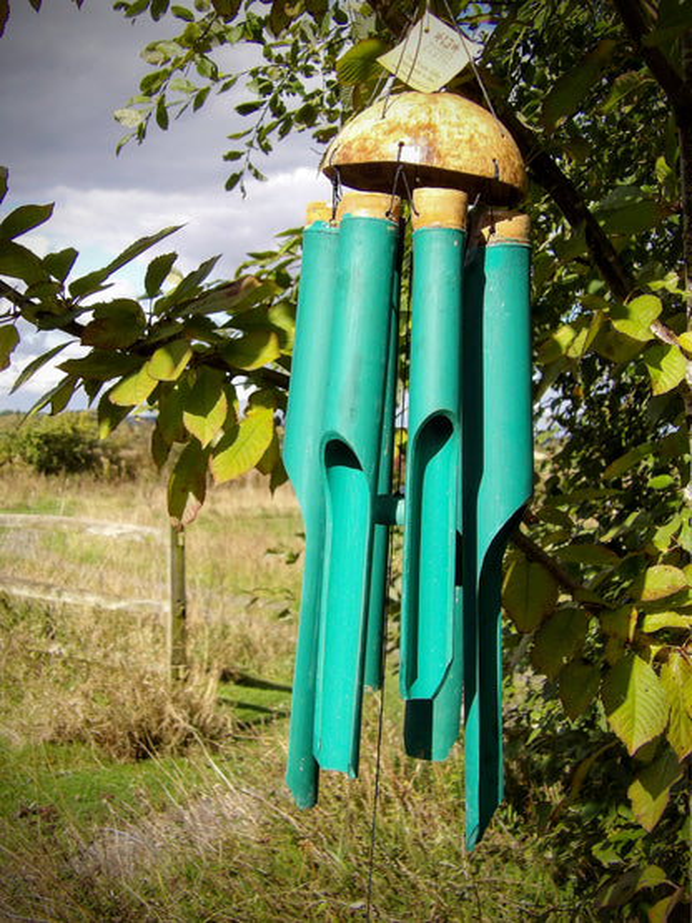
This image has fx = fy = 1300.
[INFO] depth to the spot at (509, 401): 0.82 meters
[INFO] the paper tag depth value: 0.86 meters
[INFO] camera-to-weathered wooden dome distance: 0.81 meters
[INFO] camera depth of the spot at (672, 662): 0.93 meters
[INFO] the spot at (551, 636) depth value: 0.95 meters
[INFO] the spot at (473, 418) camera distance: 0.84 meters
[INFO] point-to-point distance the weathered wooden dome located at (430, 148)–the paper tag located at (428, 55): 0.09 meters
